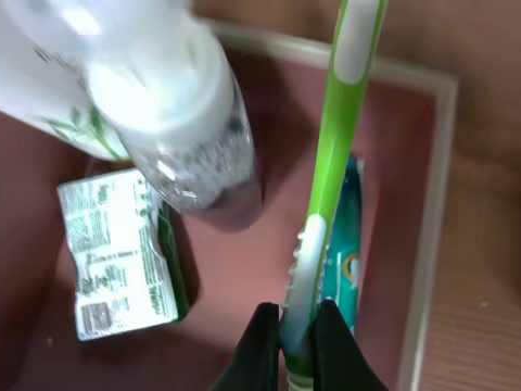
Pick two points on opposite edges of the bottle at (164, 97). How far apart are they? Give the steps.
True span ≈ 4.0 cm
Endpoints: (117, 131), (224, 55)
Apparent span = √((224 − 117)² + (131 − 55)²) = 131 px
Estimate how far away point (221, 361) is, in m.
0.206
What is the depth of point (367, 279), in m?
0.207
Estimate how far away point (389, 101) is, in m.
0.166
